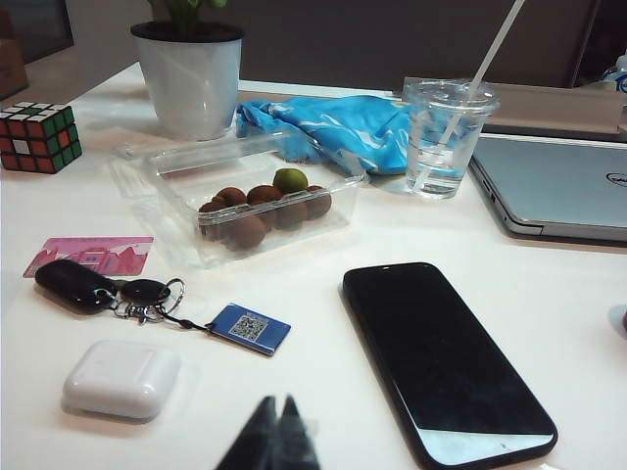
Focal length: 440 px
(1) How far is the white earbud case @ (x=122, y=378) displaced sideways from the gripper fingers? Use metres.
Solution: left by 0.100 m
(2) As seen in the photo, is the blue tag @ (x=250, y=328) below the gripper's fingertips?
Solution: no
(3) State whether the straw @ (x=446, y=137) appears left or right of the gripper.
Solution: right
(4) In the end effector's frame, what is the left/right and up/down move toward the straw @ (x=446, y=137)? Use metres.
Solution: right by 0.131 m; down by 0.051 m
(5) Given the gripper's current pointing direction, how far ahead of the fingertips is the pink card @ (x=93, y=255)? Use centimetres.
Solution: 24.5 cm
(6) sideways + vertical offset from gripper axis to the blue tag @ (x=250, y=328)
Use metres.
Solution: left by 0.041 m; down by 0.122 m
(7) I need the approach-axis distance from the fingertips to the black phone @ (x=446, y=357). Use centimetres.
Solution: 14.6 cm
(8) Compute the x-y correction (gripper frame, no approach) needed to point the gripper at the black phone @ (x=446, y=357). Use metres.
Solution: right by 0.086 m; down by 0.125 m
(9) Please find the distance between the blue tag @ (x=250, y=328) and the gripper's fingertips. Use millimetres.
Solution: 213 mm
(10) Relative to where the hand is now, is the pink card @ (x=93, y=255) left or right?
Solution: left
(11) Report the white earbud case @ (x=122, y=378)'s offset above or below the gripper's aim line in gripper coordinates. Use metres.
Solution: down by 0.106 m
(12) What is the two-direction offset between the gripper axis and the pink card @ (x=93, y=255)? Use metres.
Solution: left by 0.179 m; down by 0.111 m
